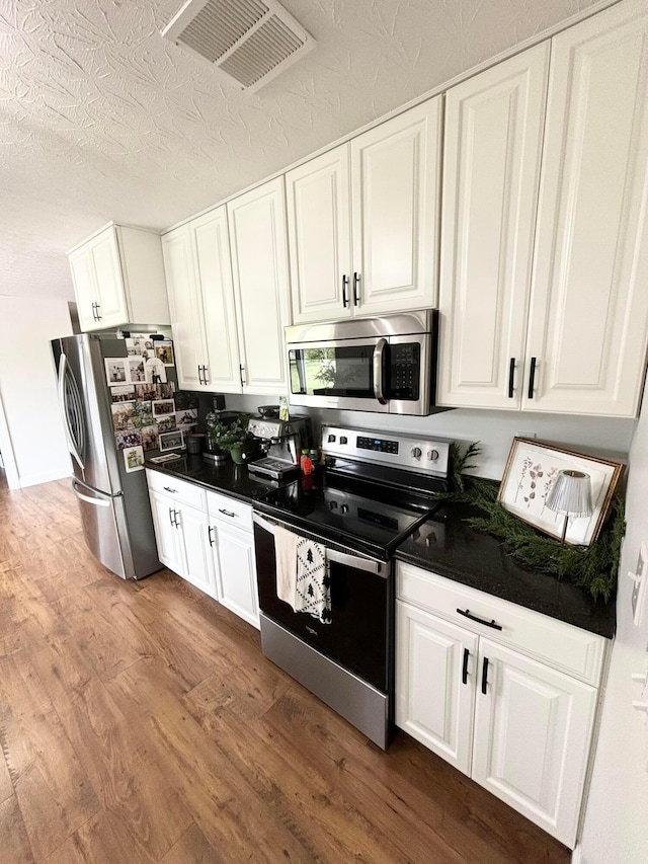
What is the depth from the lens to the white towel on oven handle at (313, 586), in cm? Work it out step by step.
Edges: (313, 540), (313, 618)
Physical size across the view: about 32.1 cm
Size in the image = 618 - 540 = 78 px
Focal length: about 350 px
Depth = focal length * physical size / size in the image = 350 * 32.1 / 78 = 144.0 cm
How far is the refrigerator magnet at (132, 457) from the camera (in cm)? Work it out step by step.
Edges: (132, 446), (136, 471)
Physical size across the view: about 17.9 cm
Size in the image = sqrt((136 - 132)^2 + (471 - 446)^2) = 25 px
Depth = focal length * physical size / size in the image = 350 * 17.9 / 25 = 250.6 cm
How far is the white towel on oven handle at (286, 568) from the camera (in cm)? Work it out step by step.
Edges: (285, 528), (287, 604)
Physical size across the view: about 33.2 cm
Size in the image = sqrt((287 - 285)^2 + (604 - 528)^2) = 76 px
Depth = focal length * physical size / size in the image = 350 * 33.2 / 76 = 152.9 cm
